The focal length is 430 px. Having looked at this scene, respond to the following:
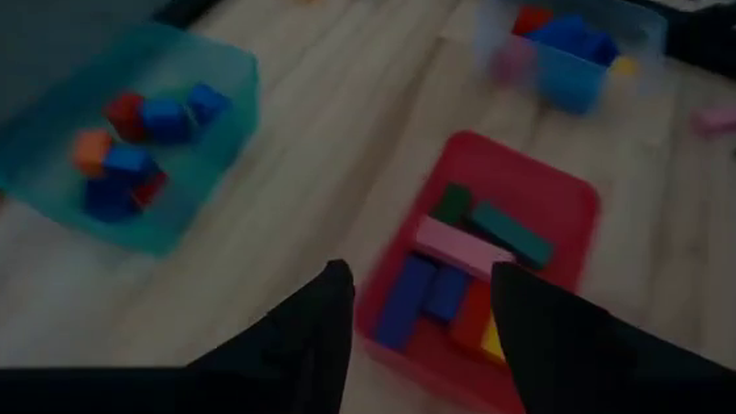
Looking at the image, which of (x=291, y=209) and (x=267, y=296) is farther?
(x=291, y=209)

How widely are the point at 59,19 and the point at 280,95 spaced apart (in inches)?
73.07

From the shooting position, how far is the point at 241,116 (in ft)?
1.207

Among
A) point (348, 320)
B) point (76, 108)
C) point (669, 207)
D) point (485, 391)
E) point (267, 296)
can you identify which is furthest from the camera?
point (669, 207)

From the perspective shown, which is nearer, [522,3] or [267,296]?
[267,296]

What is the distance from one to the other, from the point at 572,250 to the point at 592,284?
1.26 inches

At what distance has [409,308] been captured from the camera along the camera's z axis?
1.003 feet

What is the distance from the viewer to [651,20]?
442 millimetres

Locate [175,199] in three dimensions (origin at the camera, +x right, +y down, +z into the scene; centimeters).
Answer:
(-14.0, -0.6, 31.6)

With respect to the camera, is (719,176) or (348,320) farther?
(719,176)

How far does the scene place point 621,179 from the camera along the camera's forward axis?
1.325ft

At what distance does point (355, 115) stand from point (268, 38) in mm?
147

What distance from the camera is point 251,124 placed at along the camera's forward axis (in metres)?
0.396

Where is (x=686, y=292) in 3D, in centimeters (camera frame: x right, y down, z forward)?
(27.0, 7.2, 34.4)

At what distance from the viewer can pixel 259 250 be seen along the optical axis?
347mm

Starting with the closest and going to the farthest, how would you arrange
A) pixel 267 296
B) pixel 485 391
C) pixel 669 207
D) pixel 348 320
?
pixel 348 320
pixel 485 391
pixel 267 296
pixel 669 207

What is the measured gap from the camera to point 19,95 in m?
1.537

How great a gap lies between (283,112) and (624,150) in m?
0.350

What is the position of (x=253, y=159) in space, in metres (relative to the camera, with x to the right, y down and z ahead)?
(-0.104, -0.043, 0.394)

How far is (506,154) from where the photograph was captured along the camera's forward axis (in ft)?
1.280

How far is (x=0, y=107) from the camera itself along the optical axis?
59.25 inches

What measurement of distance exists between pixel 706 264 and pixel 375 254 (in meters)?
0.294
